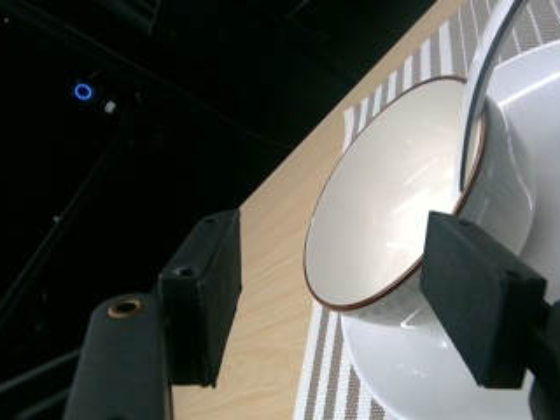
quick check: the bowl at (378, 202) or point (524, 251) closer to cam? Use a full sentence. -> The bowl at (378, 202) and point (524, 251) differ in depth, and the closer of them is point (524, 251).
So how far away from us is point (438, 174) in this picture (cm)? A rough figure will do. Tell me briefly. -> The range from the camera to point (438, 174) is 20cm.
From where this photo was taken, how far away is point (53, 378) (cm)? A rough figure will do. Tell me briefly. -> Point (53, 378) lies at roughly 7cm from the camera.
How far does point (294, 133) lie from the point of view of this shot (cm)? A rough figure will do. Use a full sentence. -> Relative to the camera, point (294, 133) sits at a depth of 165cm.
